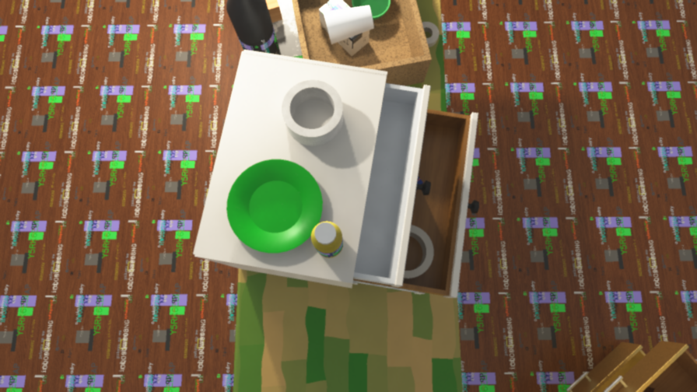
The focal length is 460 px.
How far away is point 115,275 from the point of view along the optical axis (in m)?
1.92

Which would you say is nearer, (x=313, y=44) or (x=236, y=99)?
(x=236, y=99)

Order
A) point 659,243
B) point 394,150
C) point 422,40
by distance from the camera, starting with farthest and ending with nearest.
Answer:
1. point 659,243
2. point 422,40
3. point 394,150

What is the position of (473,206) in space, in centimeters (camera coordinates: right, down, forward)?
(24.7, 2.1, 91.5)

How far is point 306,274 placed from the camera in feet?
2.52

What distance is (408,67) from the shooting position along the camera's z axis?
1.12 metres

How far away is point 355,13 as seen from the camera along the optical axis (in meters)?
1.12

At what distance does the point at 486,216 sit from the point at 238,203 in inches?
55.94

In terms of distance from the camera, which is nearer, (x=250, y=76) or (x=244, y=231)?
(x=244, y=231)

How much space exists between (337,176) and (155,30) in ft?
5.87

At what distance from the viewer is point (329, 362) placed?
1.07 meters

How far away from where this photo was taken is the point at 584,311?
188.4 cm

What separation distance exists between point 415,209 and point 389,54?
0.49 meters

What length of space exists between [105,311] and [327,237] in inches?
64.23

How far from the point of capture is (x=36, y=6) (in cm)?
219.9

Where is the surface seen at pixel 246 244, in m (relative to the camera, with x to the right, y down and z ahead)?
(-0.168, 0.080, 0.763)

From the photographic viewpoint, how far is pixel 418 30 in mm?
1118
